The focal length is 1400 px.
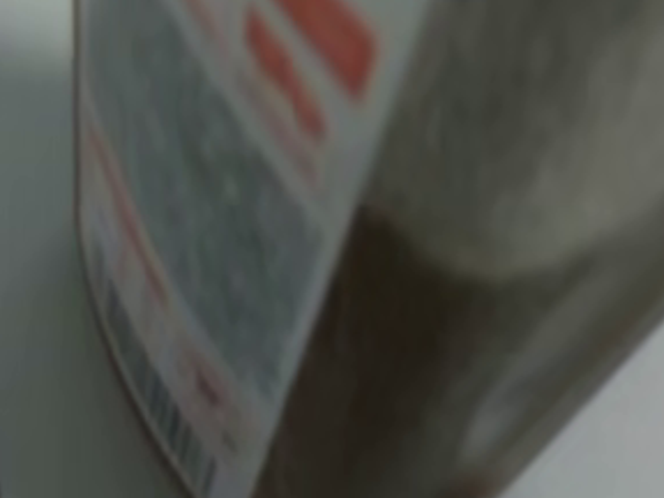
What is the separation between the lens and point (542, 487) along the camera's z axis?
7.14 inches

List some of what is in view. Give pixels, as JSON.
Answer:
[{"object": "bottle", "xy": [395, 77]}]

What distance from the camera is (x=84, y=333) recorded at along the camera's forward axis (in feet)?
0.59

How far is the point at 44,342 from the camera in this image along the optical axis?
0.583ft

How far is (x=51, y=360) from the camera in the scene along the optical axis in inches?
6.96

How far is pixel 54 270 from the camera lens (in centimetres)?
18.3

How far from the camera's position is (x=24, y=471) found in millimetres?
169
